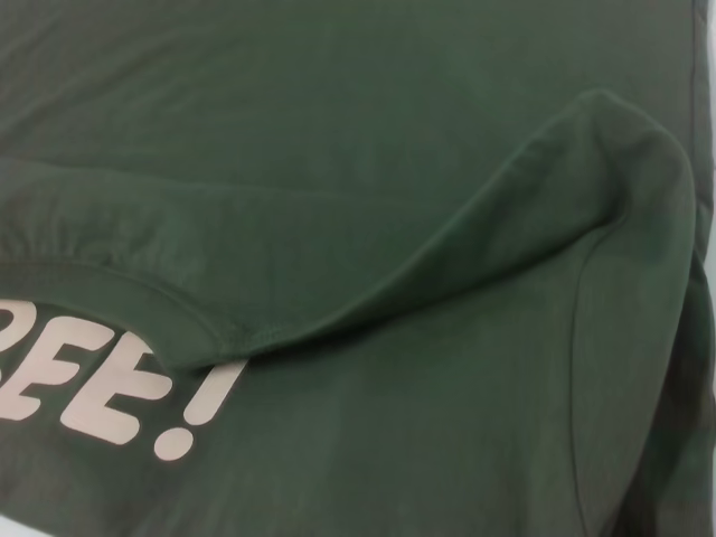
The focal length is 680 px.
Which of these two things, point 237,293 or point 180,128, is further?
point 180,128

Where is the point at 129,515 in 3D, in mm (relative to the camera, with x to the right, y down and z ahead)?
(-80, 84, 233)

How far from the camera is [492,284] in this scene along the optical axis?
0.824ft

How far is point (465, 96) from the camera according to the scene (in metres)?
0.340

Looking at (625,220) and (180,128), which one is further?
(180,128)

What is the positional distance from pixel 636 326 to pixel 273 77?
0.248m

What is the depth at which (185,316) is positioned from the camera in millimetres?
283

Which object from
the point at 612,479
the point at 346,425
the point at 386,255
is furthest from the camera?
the point at 386,255

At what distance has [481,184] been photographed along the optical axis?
0.974 feet

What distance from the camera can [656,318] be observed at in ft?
0.708

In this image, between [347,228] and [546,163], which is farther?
[347,228]

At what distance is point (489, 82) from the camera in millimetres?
344

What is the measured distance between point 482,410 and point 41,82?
13.90 inches

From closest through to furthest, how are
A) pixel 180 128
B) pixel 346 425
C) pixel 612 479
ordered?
pixel 612 479 → pixel 346 425 → pixel 180 128

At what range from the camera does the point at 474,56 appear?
35.9 cm

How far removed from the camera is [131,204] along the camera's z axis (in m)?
0.334

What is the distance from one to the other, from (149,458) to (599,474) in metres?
0.153

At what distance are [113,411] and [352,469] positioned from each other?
0.098 m

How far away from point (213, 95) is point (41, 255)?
12.7cm

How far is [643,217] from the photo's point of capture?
0.778ft

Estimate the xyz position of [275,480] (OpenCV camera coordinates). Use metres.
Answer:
(-0.030, 0.071, 0.230)

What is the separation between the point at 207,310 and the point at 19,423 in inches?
3.25

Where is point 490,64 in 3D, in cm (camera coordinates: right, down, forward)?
(6.5, -10.7, 35.2)
